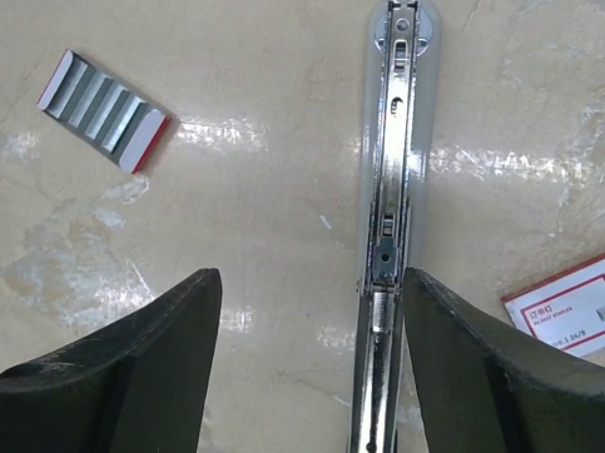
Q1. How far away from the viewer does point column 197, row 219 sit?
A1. 28.0 centimetres

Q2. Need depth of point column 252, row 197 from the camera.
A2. 27.3 centimetres

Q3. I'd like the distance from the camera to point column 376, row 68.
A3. 25.5 centimetres

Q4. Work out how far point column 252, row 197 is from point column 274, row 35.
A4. 8.8 centimetres

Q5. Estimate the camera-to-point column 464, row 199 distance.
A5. 25.1 centimetres

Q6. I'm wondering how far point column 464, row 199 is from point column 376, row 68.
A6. 8.2 centimetres

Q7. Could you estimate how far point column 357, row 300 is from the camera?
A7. 26.5 centimetres

